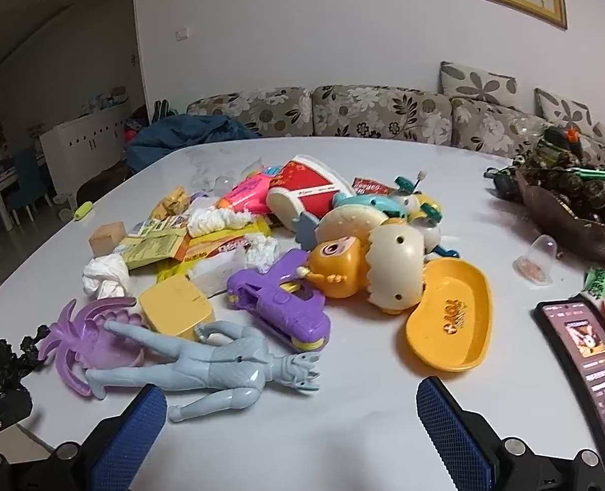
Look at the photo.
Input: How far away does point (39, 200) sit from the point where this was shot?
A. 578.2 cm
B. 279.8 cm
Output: B.
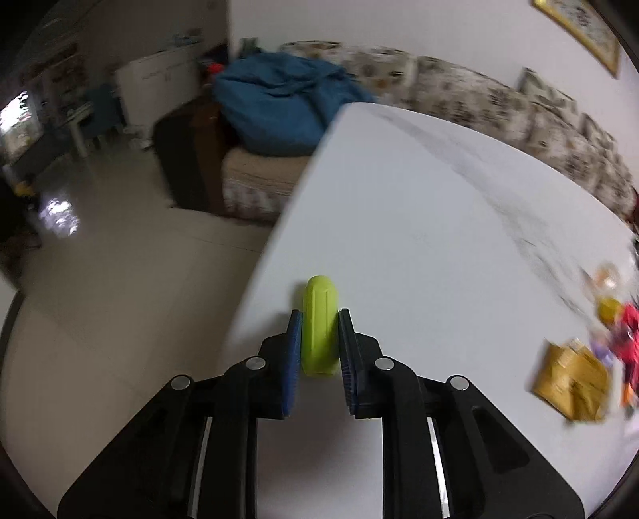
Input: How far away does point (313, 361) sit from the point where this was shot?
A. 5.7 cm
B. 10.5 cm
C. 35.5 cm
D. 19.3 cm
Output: B.
